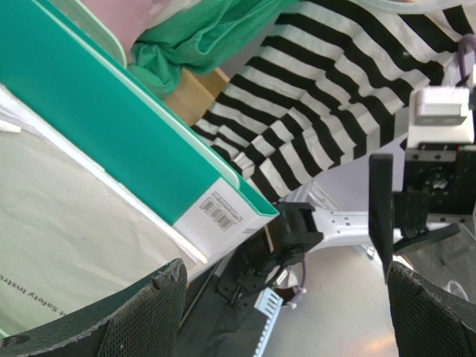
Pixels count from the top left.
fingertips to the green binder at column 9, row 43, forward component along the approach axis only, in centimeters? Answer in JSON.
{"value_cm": 15.4}
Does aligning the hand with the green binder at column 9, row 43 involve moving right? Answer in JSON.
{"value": false}
